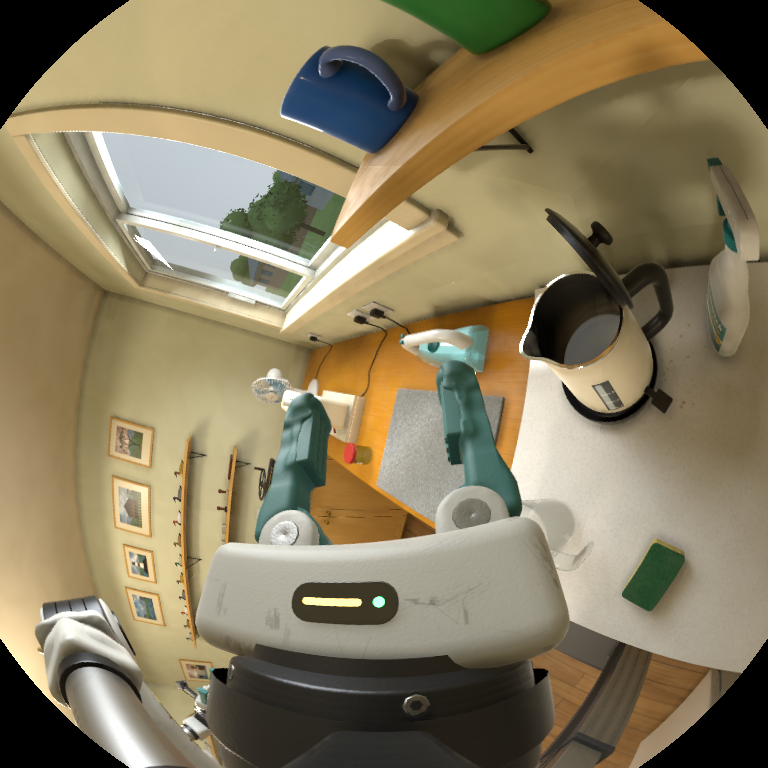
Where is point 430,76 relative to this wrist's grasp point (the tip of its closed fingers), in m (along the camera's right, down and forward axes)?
(0.048, -0.312, 0.026)

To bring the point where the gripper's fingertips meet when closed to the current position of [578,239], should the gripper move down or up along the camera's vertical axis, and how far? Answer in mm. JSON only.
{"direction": "up", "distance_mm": 116}

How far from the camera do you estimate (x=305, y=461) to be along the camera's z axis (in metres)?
0.091

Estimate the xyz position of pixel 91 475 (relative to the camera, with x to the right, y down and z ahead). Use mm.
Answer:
(-2166, 678, 1144)

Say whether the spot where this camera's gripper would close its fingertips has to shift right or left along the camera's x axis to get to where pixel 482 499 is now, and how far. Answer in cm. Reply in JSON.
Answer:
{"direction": "right", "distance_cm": 2.6}

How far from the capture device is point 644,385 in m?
0.268

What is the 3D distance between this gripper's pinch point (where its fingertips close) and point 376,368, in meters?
0.988

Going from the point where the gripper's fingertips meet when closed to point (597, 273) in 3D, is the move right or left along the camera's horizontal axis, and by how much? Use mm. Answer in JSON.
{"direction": "right", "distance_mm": 157}

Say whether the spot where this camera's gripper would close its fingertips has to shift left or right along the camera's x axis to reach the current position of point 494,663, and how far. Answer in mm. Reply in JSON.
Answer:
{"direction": "right", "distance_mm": 18}

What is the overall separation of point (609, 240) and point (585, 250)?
0.040 m

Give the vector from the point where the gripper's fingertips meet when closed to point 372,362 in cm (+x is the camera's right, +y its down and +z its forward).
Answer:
(-4.6, -9.5, 101.4)

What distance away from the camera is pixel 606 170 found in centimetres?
19.0

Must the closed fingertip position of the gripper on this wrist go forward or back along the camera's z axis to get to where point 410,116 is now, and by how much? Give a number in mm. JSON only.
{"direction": "forward", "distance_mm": 26}

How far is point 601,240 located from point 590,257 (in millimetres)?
43

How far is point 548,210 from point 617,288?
0.094 m

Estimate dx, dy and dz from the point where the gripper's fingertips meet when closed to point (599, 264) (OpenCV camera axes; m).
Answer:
(0.152, -0.090, 0.018)

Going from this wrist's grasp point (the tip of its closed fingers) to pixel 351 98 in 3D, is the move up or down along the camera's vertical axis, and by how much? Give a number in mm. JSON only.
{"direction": "up", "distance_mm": 219}

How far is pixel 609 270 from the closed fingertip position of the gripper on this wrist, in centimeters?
18.7

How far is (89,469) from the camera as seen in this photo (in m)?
1.138

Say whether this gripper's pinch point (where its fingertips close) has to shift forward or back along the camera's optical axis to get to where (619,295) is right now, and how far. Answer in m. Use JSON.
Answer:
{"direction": "forward", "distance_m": 0.028}
